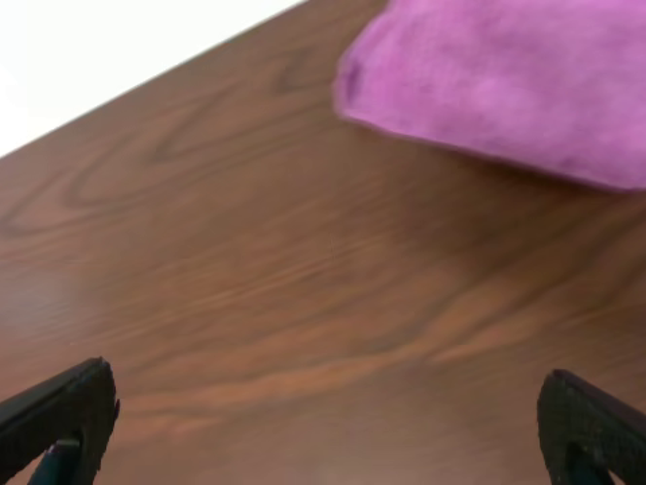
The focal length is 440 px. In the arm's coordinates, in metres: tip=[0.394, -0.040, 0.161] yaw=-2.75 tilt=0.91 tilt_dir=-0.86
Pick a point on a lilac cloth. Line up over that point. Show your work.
Lilac cloth: at (599, 89)
Spot straight below the gripper: (442, 422)
Error right in the image ≈ 0.110 m
Error up in the image ≈ 0.174 m
Image right, in the arm's axes = (cos(yaw), sin(yaw)) = (cos(-2.75), sin(-2.75)) = (-0.924, -0.382)
Image up, in the arm's axes = (-sin(yaw), cos(yaw)) = (0.382, -0.924)
Move = error right × image right + error up × image up = 0.110 × (-0.924, -0.382) + 0.174 × (0.382, -0.924) = (-0.035, -0.203) m
Target = tip + move = (0.394, -0.040) + (-0.035, -0.203) = (0.359, -0.243) m
Length of the move = √((-0.035)² + (-0.203)²) = 0.206 m
Already lined up (within 0.02 m)? 0.206 ≥ 0.02, so no
